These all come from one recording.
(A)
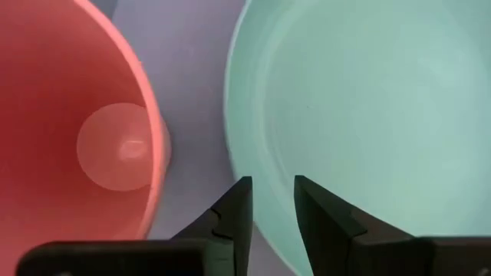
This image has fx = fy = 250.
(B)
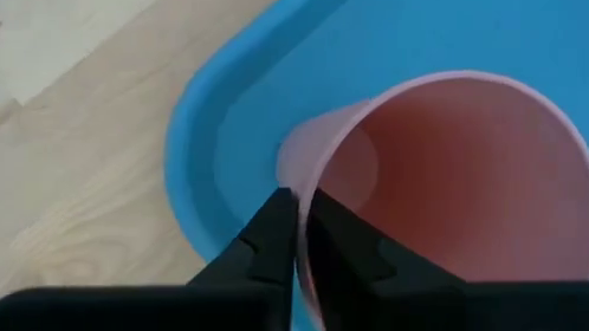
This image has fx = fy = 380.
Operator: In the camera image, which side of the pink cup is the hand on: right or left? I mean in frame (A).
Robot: right
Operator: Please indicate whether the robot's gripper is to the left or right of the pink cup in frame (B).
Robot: left
